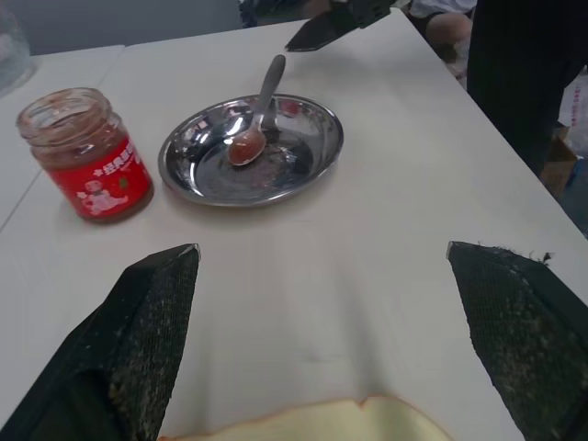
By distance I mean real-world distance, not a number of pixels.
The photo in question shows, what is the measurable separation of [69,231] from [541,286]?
0.285 meters

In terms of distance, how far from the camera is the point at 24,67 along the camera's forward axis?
0.473 metres

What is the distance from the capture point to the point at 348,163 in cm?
28.1

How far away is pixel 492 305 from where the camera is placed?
0.261ft

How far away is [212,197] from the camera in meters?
0.240

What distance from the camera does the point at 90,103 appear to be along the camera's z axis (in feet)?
0.729

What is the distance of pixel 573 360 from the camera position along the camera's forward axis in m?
0.058

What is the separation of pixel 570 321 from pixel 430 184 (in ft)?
0.674

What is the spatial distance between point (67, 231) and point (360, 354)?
22.2 centimetres

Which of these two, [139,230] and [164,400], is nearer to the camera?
[164,400]

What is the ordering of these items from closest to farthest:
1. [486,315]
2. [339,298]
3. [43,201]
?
[486,315] → [339,298] → [43,201]

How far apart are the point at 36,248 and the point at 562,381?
0.975ft

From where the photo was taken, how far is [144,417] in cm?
6.5

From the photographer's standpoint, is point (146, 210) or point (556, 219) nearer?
point (556, 219)

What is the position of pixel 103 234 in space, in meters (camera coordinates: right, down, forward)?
(-0.133, 0.006, 0.255)

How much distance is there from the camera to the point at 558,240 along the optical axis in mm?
212

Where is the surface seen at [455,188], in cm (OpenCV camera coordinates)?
(11.2, -2.5, 24.9)

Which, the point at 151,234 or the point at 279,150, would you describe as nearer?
the point at 151,234

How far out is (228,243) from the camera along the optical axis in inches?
9.35

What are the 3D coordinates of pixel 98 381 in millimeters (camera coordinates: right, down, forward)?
(-30, 24, 55)

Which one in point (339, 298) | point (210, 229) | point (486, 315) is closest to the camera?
point (486, 315)

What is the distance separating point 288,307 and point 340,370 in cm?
4.4

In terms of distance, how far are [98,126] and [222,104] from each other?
0.116 meters
